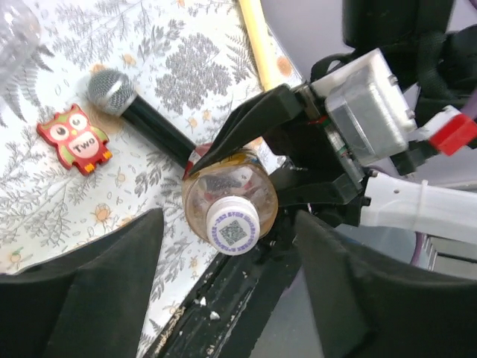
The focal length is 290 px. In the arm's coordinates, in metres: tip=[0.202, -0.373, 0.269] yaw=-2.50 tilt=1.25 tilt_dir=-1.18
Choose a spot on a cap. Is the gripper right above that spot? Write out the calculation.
Cap: pixel (232, 219)
Where the gripper would land: (218, 219)
Offset right in the image ≈ 0.007 m
Offset up in the image ≈ 0.000 m
Image right, in the arm's axes = (cos(yaw), sin(yaw)) = (cos(-2.50), sin(-2.50)) = (-0.801, -0.598)
Image up, in the arm's axes = (-sin(yaw), cos(yaw)) = (0.598, -0.801)
Move = offset right · image right + offset up · image up = 0.007 · (-0.801, -0.598) + 0.000 · (0.598, -0.801) = (-0.006, -0.004) m
New position = tip + move = (0.202, -0.373) + (-0.006, -0.004) = (0.196, -0.377) m
Distance to move = √((-0.006)² + (-0.004)²) = 0.007 m
Lined up (within 0.02 m)? 0.007 < 0.02, so yes
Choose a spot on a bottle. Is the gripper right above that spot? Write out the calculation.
Bottle: pixel (229, 198)
Where the gripper would land: (218, 219)
Offset right in the image ≈ 0.009 m
Offset up in the image ≈ 0.013 m
Image right, in the arm's axes = (cos(yaw), sin(yaw)) = (cos(-2.50), sin(-2.50)) = (-0.801, -0.598)
Image up, in the arm's axes = (-sin(yaw), cos(yaw)) = (0.598, -0.801)
Move = offset right · image right + offset up · image up = 0.009 · (-0.801, -0.598) + 0.013 · (0.598, -0.801) = (0.001, -0.016) m
New position = tip + move = (0.202, -0.373) + (0.001, -0.016) = (0.203, -0.389) m
Distance to move = √(0.001² + (-0.016)²) = 0.016 m
Lined up (within 0.02 m)? 0.016 < 0.02, so yes
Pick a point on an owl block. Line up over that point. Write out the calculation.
Owl block: pixel (80, 142)
Where the gripper would land: (218, 219)
Offset right in the image ≈ -0.048 m
Offset up in the image ≈ 0.105 m
Image right, in the arm's axes = (cos(yaw), sin(yaw)) = (cos(-2.50), sin(-2.50)) = (-0.801, -0.598)
Image up, in the arm's axes = (-sin(yaw), cos(yaw)) = (0.598, -0.801)
Move = offset right · image right + offset up · image up = -0.048 · (-0.801, -0.598) + 0.105 · (0.598, -0.801) = (0.101, -0.055) m
New position = tip + move = (0.202, -0.373) + (0.101, -0.055) = (0.303, -0.428) m
Distance to move = √(0.101² + (-0.055)²) = 0.115 m
Lined up already (within 0.02 m)? 0.115 ≥ 0.02, so no
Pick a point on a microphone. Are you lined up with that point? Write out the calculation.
Microphone: pixel (112, 92)
Where the gripper would land: (218, 219)
Offset right in the image ≈ -0.029 m
Offset up in the image ≈ 0.157 m
Image right, in the arm's axes = (cos(yaw), sin(yaw)) = (cos(-2.50), sin(-2.50)) = (-0.801, -0.598)
Image up, in the arm's axes = (-sin(yaw), cos(yaw)) = (0.598, -0.801)
Move = offset right · image right + offset up · image up = -0.029 · (-0.801, -0.598) + 0.157 · (0.598, -0.801) = (0.117, -0.108) m
New position = tip + move = (0.202, -0.373) + (0.117, -0.108) = (0.319, -0.481) m
Distance to move = √(0.117² + (-0.108)²) = 0.159 m
Lined up (within 0.02 m)? 0.159 ≥ 0.02, so no
